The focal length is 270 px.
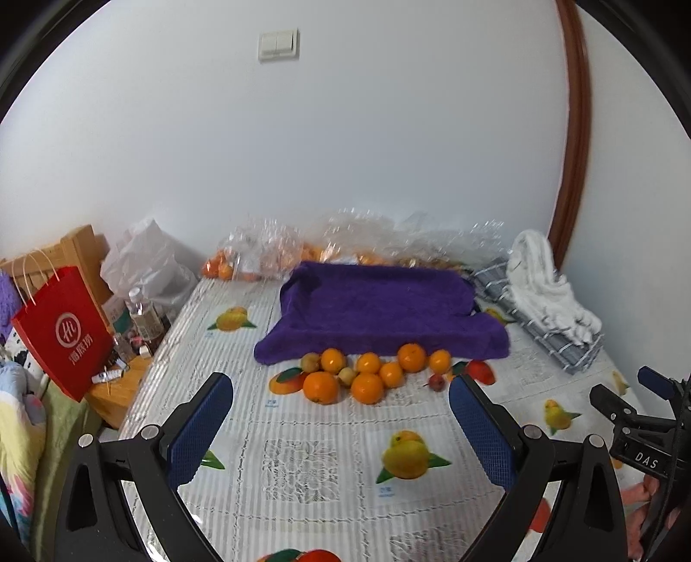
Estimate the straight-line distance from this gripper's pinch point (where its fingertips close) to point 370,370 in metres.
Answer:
0.211

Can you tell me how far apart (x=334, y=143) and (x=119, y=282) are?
588 millimetres

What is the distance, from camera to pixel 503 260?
1.798 feet

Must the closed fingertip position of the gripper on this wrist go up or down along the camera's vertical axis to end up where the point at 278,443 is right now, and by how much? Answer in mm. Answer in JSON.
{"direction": "down", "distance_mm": 126}

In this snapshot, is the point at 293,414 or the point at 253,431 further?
the point at 293,414

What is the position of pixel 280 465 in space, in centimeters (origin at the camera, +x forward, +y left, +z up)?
(23.8, 6.5, -17.6)

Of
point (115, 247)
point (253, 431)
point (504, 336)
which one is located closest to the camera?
point (253, 431)

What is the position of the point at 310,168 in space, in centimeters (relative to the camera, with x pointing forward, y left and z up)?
(53.7, 6.8, 29.0)

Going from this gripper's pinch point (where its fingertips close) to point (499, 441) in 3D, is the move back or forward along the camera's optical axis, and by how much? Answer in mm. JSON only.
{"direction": "back", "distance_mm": 66}

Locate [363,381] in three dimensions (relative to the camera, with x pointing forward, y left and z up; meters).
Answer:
(0.308, -0.027, -0.099)

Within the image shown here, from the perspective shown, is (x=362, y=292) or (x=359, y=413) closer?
(x=359, y=413)

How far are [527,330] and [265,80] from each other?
2.440ft

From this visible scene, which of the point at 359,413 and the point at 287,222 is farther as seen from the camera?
the point at 287,222

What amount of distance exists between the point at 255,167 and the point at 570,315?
2.393ft

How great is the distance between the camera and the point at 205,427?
81 mm

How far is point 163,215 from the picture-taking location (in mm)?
575

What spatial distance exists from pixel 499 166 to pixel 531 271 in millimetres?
284

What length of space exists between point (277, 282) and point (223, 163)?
0.316 m

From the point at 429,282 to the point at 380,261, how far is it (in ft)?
0.370

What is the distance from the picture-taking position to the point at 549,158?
1.592 feet

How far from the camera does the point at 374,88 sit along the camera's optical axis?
16.98 inches

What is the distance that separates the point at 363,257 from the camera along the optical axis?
1.832ft

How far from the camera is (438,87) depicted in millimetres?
420

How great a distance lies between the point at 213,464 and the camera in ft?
0.744

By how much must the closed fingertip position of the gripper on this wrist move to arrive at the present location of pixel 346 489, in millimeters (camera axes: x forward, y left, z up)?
(89, -5, -157)

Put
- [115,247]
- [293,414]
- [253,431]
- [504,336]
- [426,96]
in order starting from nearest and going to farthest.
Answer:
[253,431], [293,414], [504,336], [426,96], [115,247]

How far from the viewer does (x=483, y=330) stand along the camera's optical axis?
39.3cm
